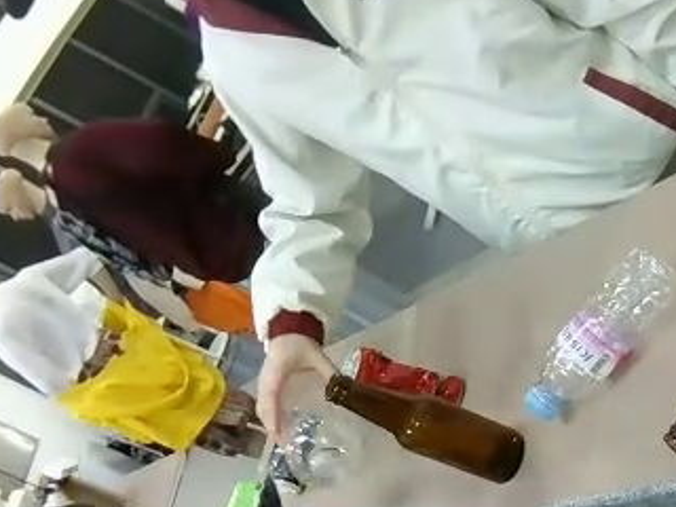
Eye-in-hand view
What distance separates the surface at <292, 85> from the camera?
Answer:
Its depth is about 0.837 meters.
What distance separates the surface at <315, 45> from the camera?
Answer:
Its depth is about 0.801 meters.
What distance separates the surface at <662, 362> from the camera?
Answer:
Its depth is about 0.572 meters.
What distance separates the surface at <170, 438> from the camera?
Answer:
Its depth is about 2.597 meters.
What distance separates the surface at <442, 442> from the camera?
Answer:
Its depth is about 0.659 meters.
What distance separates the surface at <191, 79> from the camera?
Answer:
Its depth is about 5.512 meters.
